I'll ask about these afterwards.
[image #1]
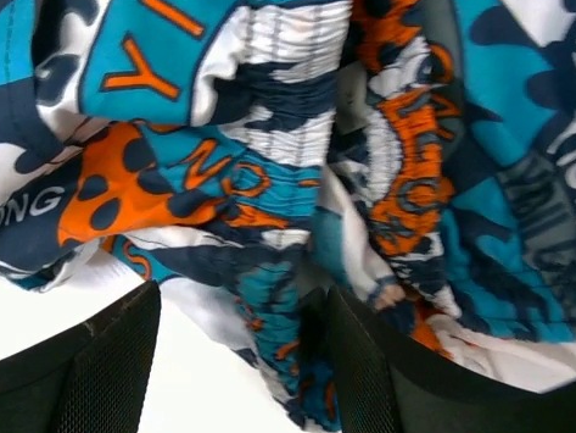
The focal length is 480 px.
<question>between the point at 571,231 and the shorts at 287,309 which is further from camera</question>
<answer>The point at 571,231.</answer>
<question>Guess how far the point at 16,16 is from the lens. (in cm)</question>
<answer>Roughly 12.7 centimetres.</answer>
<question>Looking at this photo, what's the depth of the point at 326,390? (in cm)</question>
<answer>Roughly 15.9 centimetres.</answer>
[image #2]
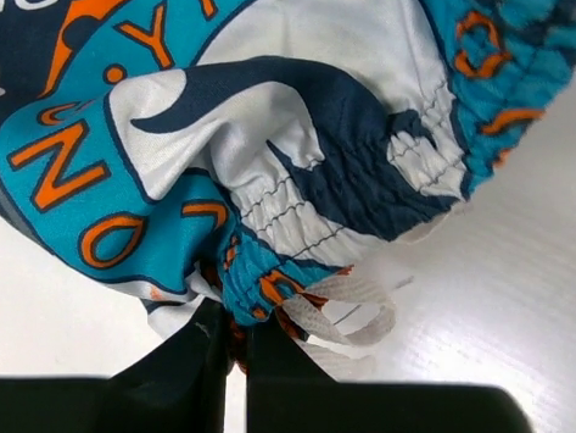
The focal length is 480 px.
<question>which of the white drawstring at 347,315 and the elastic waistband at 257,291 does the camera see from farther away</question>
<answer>The white drawstring.</answer>
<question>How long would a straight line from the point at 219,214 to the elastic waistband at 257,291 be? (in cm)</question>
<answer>Roughly 1.9 centimetres.</answer>
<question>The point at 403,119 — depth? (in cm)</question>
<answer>Roughly 9.1 centimetres.</answer>
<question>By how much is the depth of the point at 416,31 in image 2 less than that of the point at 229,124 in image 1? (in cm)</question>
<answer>5.7 centimetres.</answer>
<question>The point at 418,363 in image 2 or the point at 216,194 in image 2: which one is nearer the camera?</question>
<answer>The point at 216,194 in image 2.</answer>
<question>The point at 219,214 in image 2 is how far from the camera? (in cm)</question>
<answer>Roughly 10.7 centimetres.</answer>
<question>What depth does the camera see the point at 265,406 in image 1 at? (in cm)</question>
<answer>Roughly 22.1 centimetres.</answer>
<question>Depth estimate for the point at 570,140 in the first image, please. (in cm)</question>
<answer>Roughly 15.9 centimetres.</answer>
